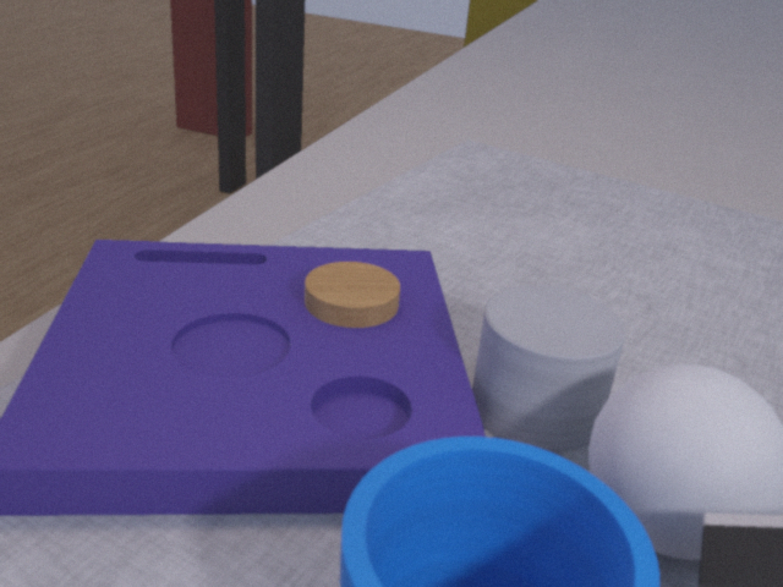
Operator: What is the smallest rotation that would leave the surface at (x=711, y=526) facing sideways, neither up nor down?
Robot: 66 degrees
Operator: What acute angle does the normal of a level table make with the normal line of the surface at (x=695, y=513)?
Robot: 80 degrees
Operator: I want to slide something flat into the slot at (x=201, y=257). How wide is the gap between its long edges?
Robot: 1.1 centimeters
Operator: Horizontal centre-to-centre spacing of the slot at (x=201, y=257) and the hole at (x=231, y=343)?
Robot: 6.8 centimeters
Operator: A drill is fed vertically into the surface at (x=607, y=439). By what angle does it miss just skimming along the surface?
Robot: 16 degrees
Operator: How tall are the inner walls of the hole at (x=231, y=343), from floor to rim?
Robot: 0.3 centimeters
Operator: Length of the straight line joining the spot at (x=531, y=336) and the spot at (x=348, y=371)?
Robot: 6.3 centimeters
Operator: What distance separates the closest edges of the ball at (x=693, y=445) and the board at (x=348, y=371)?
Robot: 2.8 centimeters
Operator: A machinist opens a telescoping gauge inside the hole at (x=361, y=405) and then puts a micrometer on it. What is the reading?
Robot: 3.3 centimeters
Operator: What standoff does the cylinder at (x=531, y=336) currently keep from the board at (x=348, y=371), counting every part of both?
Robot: 0.4 centimeters
